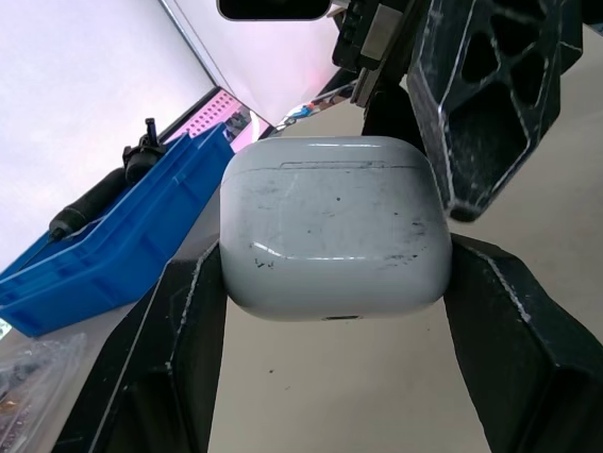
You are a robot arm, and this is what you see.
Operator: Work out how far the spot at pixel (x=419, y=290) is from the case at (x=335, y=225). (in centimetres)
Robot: 2.1 centimetres
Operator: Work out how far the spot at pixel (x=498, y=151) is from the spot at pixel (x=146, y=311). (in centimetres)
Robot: 6.5 centimetres
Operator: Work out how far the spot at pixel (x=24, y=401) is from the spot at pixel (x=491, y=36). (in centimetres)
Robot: 40.6 centimetres
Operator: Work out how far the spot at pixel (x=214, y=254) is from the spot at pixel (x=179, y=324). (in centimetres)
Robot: 2.5 centimetres
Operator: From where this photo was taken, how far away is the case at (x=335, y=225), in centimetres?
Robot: 8.5 centimetres
